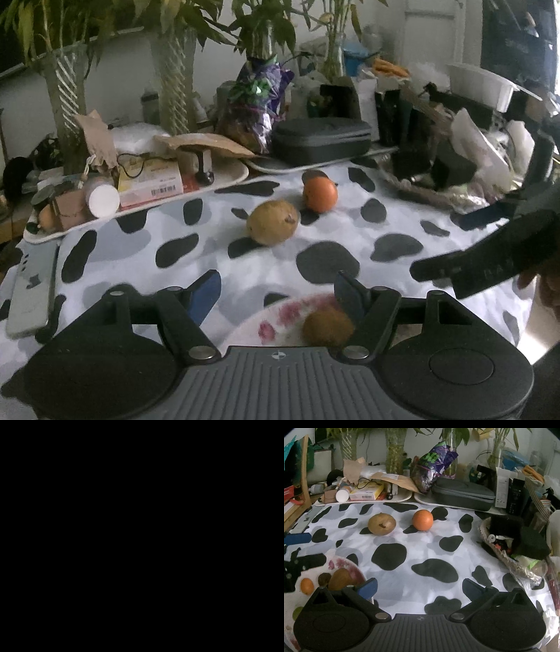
How far is the plate at 352,565 from me, looking through this camera? Measure in centimeters. Leave out the unit. 19.7
Checking: how far is the brown fruit at 339,580 from my camera right now? Measure in centimeters. Leave out the unit. 16.5
quick q: the dark fruit at 323,579 under 36 cm from the cam? Return a boolean. True
Depth-wise, how much farther is the surface at 316,502 than the pear at 382,524? Measure in centimeters. Leave out the unit. 13.3
What is the depth value of the surface at 433,552? Measure in centimeters. Leave out the unit. 26.8
